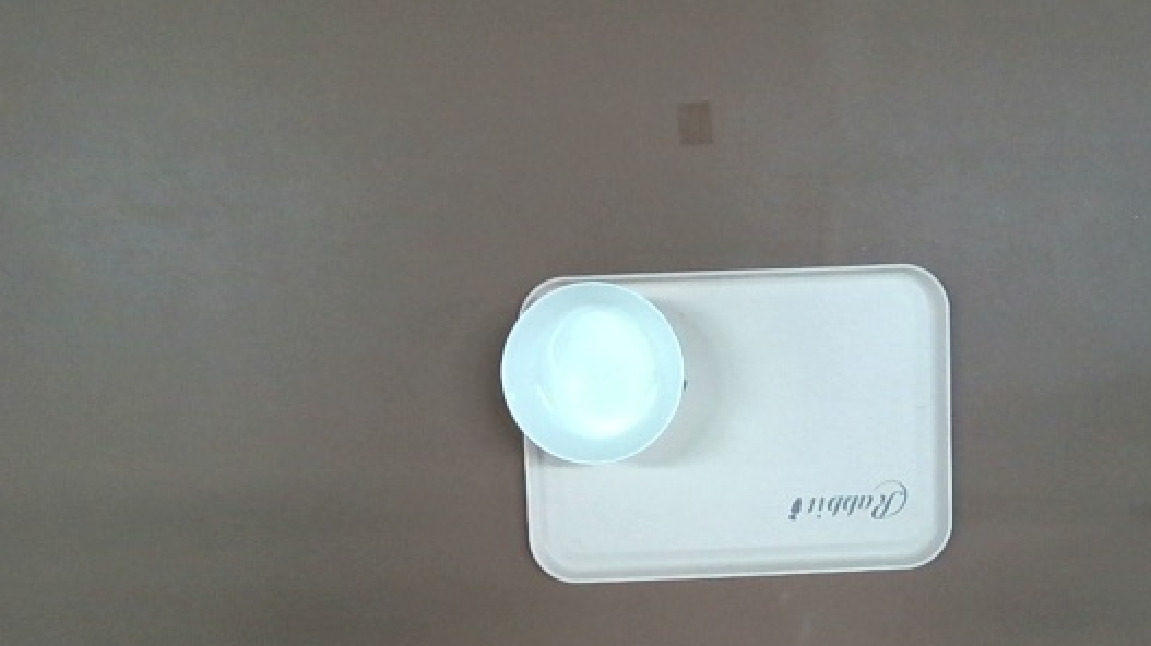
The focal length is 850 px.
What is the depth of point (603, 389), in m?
0.588
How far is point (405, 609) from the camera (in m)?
0.614
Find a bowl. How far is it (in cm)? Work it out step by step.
Location: (590, 354)
Edges: (592, 282), (592, 463)
Apparent size = 463 - 282 = 181 px
Actual size ≈ 12.1 cm
Depth = focal length * actual size / apparent size = 850 * 12.1 / 181 = 56.8 cm
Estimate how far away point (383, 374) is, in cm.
60.4
